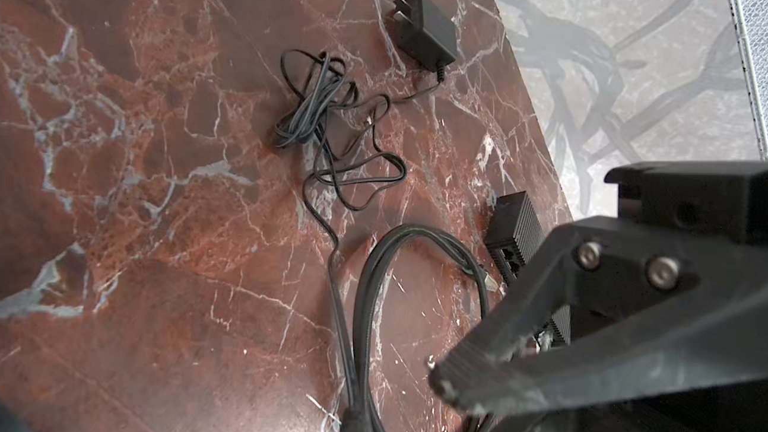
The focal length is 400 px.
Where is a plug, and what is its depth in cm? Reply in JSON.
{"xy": [425, 29], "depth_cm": 30.0}
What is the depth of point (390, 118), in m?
0.292
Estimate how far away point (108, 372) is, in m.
0.142
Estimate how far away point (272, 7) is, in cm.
22.6
